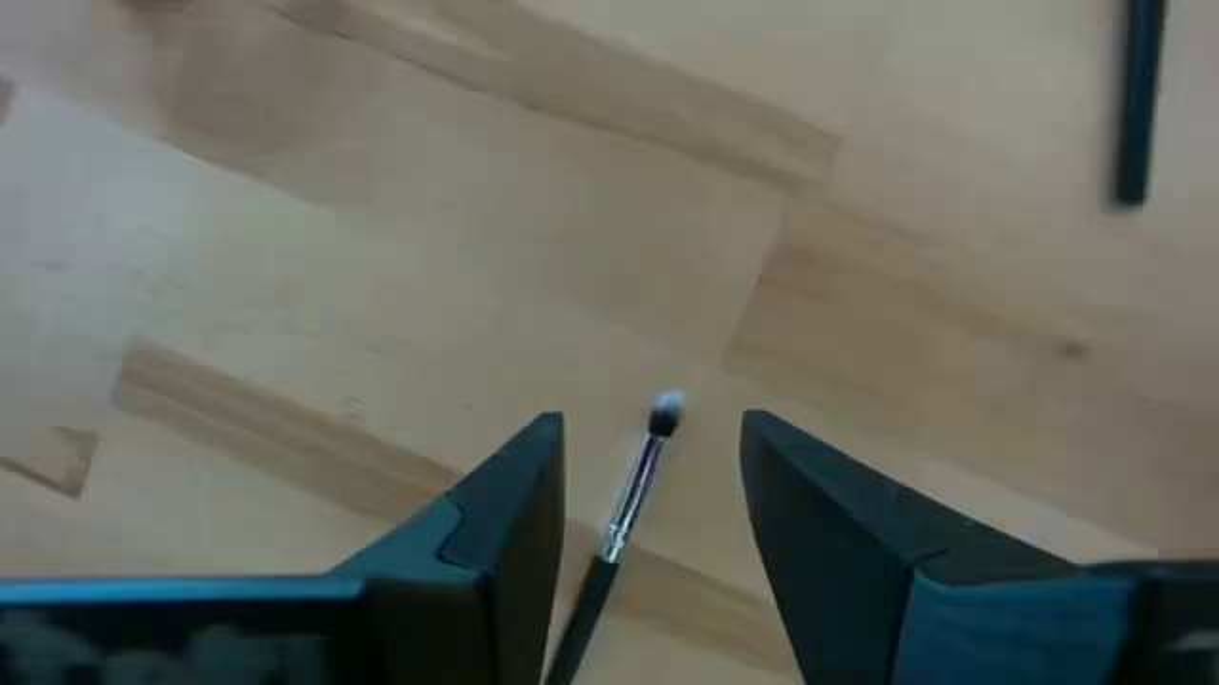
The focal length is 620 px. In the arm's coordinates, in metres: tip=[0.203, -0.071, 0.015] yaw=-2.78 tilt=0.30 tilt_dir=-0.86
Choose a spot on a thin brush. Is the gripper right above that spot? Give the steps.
Thin brush: pixel (635, 489)
Going straight down, the gripper lands at: (667, 407)
Error right in the picture ≈ -0.007 m
Error up in the picture ≈ -0.020 m
Picture right, in the arm's axes = (cos(yaw), sin(yaw)) = (cos(-2.78), sin(-2.78)) = (-0.935, -0.354)
Picture up, in the arm's axes = (-sin(yaw), cos(yaw)) = (0.354, -0.935)
Move = error right * picture right + error up * picture up = -0.007 * (-0.935, -0.354) + (-0.020) * (0.354, -0.935) = (-0.001, 0.021) m
Target = tip + move = (0.203, -0.071) + (-0.001, 0.021) = (0.202, -0.050) m
Length of the move = sqrt((-0.001)^2 + 0.021^2) = 0.021 m
Lined up (within 0.02 m)? 0.021 >= 0.02, so no
